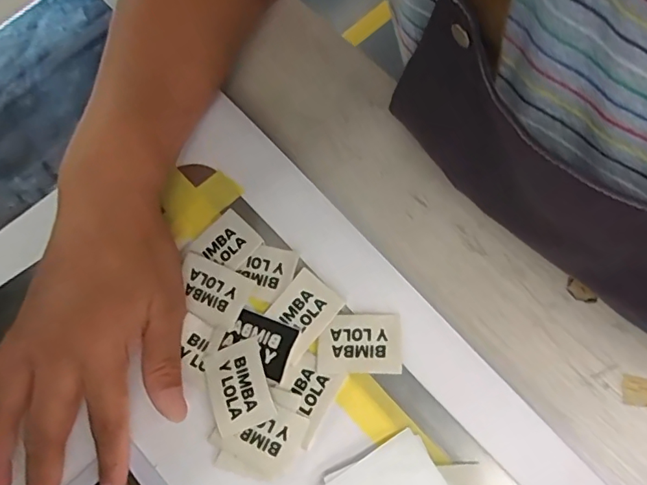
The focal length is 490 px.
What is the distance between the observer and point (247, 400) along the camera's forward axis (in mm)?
272

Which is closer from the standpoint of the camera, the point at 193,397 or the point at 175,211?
the point at 193,397

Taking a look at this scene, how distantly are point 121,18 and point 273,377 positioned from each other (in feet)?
0.79

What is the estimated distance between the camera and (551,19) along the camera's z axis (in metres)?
0.20

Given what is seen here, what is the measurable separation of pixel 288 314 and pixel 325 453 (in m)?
0.08

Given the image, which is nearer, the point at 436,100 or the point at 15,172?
the point at 436,100

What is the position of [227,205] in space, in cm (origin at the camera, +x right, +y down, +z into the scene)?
(-6.2, -2.4, 32.3)

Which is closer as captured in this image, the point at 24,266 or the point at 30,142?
the point at 24,266

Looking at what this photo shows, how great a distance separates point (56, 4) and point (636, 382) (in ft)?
1.59

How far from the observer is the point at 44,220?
1.112 ft

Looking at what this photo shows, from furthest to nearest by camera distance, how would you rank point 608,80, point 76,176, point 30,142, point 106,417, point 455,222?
point 30,142 > point 455,222 > point 76,176 > point 106,417 > point 608,80

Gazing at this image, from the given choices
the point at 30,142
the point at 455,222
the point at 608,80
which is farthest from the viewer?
the point at 30,142

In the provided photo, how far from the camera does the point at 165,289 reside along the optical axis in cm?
27.4

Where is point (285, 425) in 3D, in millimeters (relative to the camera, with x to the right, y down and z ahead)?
(-21, 102, 268)

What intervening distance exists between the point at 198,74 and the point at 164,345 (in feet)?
0.58

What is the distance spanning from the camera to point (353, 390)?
0.27 metres

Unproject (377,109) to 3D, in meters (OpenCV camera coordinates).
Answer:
(0.040, -0.097, 0.363)

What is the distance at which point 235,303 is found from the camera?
293 millimetres

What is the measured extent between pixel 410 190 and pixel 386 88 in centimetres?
8.7

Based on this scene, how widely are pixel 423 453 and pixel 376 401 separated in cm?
3.7

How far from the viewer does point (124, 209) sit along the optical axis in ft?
0.93

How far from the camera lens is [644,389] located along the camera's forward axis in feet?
0.90

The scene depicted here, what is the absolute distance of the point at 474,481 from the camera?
0.24 m
